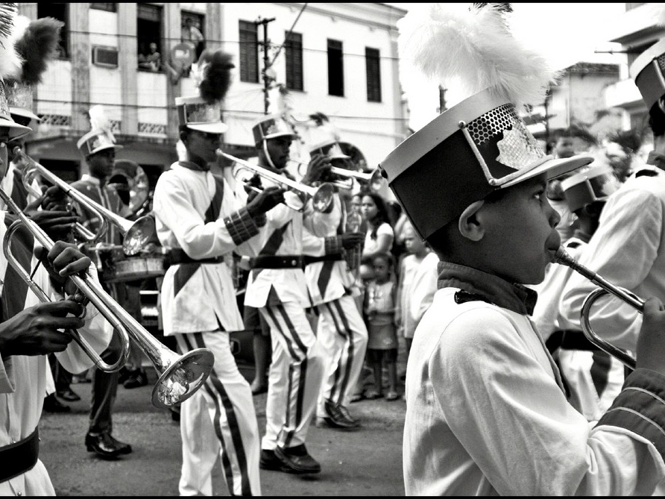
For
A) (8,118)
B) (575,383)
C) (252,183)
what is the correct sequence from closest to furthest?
(8,118), (575,383), (252,183)

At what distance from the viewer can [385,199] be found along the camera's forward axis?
10734mm

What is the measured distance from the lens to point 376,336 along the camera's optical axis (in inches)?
373

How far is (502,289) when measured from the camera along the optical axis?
2140 mm

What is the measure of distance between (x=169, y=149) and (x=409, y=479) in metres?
25.3

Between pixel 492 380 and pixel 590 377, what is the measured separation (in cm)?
369

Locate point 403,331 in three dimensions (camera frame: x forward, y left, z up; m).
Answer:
(9.64, -0.80, -0.92)

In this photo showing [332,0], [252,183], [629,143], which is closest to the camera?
[252,183]

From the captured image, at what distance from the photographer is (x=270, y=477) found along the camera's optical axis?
6.28 m

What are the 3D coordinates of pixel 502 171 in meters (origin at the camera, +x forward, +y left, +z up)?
(2.13, -0.42, 0.19)

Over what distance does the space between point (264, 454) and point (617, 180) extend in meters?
3.53

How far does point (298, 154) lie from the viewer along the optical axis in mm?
10929

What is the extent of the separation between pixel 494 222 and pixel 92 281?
156cm

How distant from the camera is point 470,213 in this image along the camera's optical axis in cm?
216

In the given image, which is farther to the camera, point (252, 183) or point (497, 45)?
point (252, 183)

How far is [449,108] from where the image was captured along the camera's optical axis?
2.22 meters

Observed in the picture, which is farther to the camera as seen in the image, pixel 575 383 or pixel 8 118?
pixel 575 383

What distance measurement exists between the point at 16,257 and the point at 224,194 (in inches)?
111

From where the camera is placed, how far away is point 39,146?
23.8 metres

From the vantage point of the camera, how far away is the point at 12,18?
3.31 meters

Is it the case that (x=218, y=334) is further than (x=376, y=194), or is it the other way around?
(x=376, y=194)

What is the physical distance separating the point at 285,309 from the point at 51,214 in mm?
3161

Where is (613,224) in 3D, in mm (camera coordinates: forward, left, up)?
(3476, -1140, 103)
